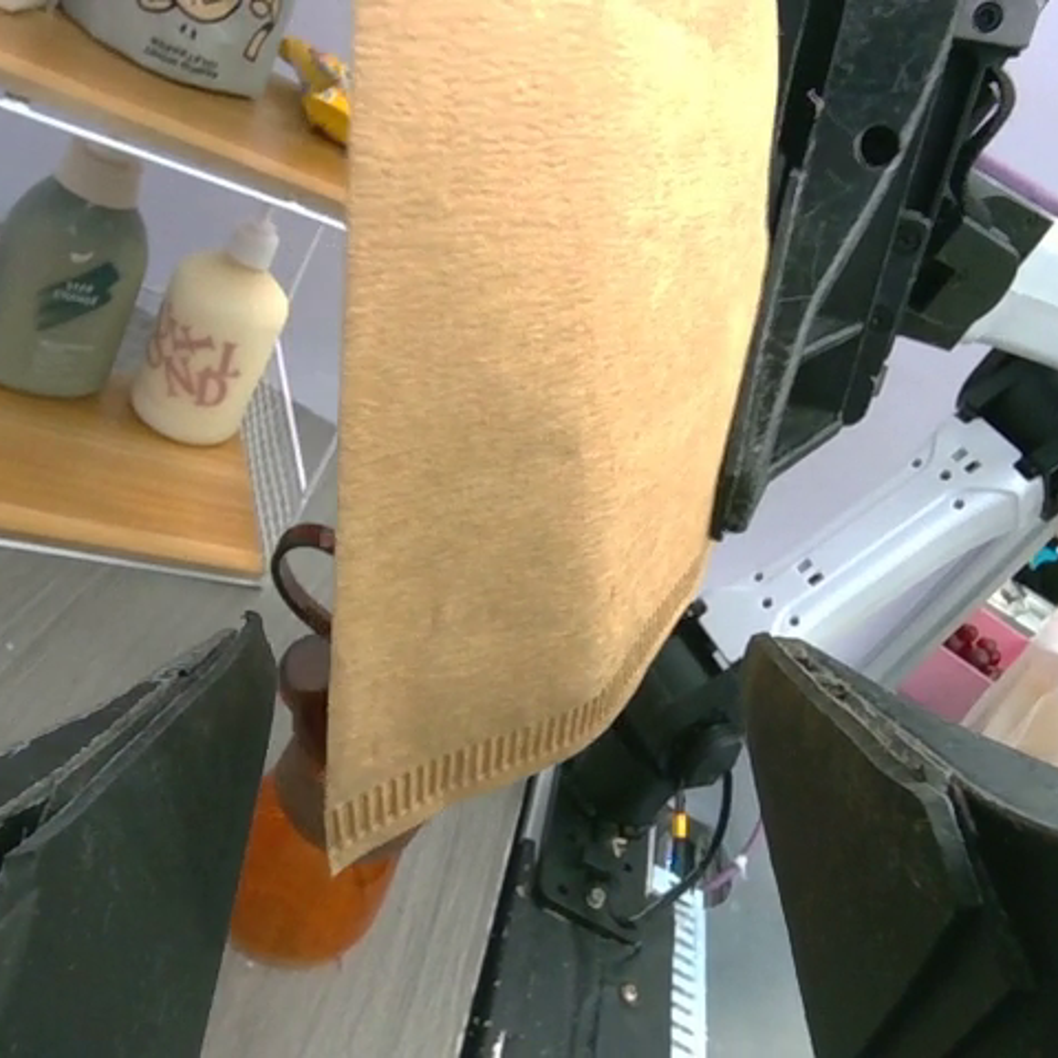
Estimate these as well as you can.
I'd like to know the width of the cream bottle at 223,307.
The cream bottle at 223,307: about 75 millimetres.
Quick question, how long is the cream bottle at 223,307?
I'd say 158 millimetres.
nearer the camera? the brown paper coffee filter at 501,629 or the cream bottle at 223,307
The closer one is the brown paper coffee filter.
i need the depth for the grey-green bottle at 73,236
Somewhere near 565 millimetres.
